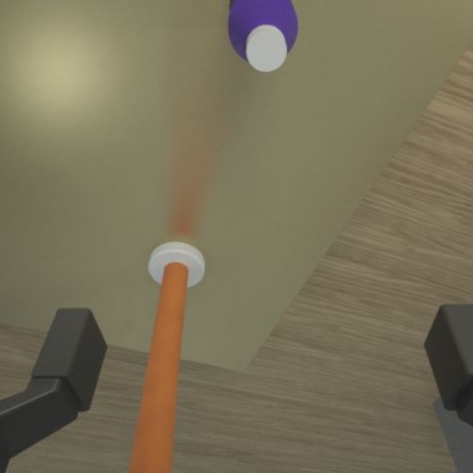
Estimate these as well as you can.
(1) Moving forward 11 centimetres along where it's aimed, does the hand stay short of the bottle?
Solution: yes
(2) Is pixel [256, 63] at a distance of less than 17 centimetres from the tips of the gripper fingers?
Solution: no
